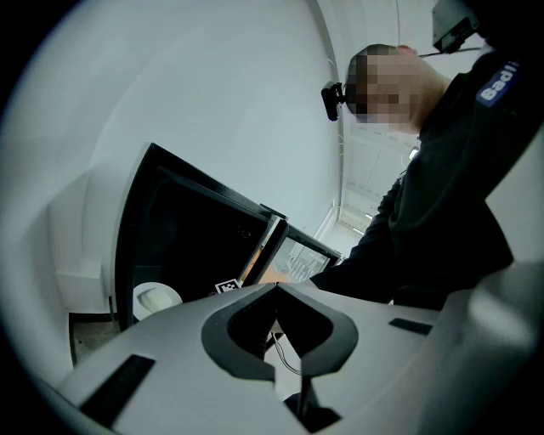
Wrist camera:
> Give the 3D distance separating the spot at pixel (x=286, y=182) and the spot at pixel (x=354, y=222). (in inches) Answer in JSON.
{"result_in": 164.0}
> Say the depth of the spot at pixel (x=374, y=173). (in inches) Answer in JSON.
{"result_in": 85.5}
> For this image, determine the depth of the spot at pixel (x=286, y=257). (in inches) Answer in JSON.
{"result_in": 18.0}
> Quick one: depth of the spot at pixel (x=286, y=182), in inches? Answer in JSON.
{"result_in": 48.9}
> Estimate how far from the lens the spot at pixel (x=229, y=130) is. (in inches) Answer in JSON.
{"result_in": 23.3}
